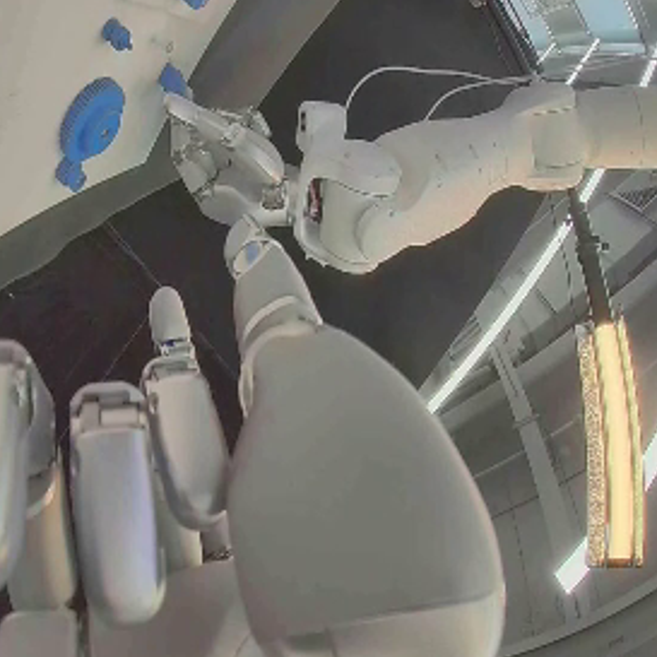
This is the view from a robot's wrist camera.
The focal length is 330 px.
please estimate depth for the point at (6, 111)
Approximately 110 mm

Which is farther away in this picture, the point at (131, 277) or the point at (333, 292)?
The point at (333, 292)

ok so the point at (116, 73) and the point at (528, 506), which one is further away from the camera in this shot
The point at (528, 506)

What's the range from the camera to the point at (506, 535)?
Approximately 2432 mm

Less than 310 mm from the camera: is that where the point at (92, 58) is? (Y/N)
Y

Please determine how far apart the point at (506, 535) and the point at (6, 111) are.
Approximately 3285 mm

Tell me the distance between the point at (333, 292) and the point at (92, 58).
Approximately 1019 mm

